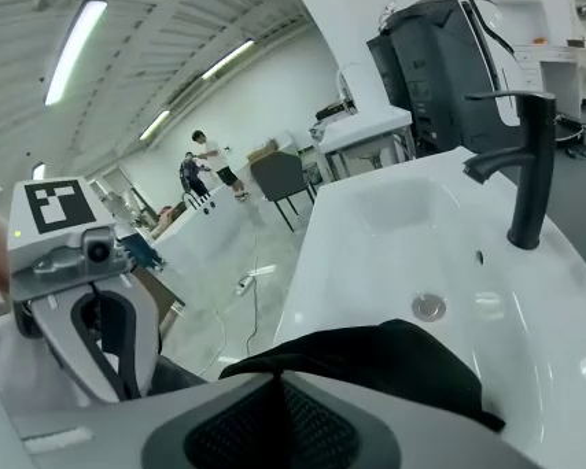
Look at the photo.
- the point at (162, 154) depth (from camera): 4.80 m
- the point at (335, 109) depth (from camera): 2.39 m
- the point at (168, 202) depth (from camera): 4.98 m
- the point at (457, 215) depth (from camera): 0.33 m
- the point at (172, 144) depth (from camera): 4.71 m
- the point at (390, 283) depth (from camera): 0.40 m
